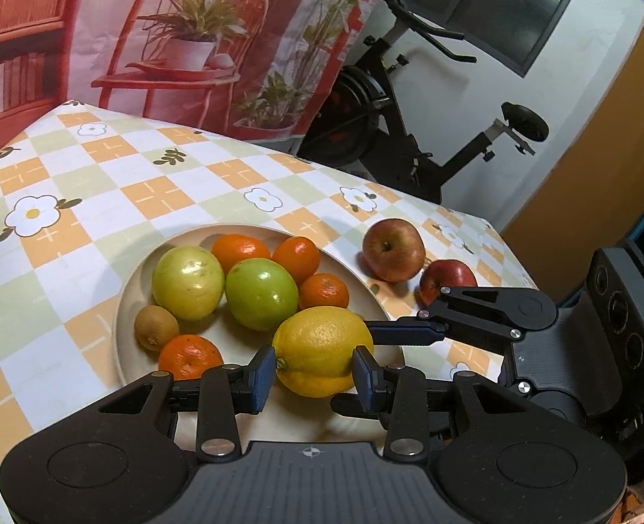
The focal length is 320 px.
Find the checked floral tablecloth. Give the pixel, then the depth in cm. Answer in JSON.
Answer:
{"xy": [104, 176], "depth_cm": 25.2}

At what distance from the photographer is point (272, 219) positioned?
1.037ft

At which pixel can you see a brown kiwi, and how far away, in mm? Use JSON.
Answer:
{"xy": [157, 328], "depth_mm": 154}

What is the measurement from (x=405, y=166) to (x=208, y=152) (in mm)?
1065

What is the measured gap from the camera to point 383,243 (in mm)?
303

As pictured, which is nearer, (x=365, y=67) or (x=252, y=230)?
(x=252, y=230)

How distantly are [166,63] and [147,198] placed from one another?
567mm

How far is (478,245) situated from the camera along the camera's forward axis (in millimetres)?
531

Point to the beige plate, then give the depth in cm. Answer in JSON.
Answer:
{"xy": [124, 305], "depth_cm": 15.6}

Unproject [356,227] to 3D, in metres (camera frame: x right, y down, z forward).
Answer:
(0.041, -0.041, 0.377)

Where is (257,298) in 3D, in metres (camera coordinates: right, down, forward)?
(-0.037, 0.021, 0.182)

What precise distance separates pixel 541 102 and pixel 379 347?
147.5 cm

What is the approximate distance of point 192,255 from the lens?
0.584 feet

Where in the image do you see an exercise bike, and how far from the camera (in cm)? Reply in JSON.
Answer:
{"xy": [393, 148], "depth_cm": 126.6}

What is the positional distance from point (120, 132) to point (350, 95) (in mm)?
1131

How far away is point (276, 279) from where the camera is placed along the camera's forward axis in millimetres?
192

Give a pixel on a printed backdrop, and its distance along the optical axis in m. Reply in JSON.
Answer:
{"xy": [190, 52], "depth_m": 0.612}

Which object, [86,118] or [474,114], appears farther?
[474,114]

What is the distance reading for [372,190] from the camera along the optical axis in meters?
0.483

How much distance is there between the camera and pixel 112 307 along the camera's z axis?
17.5 centimetres

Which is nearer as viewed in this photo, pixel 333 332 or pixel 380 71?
pixel 333 332

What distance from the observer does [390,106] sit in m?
1.204

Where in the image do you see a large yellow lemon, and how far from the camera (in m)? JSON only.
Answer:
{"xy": [324, 350], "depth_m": 0.151}
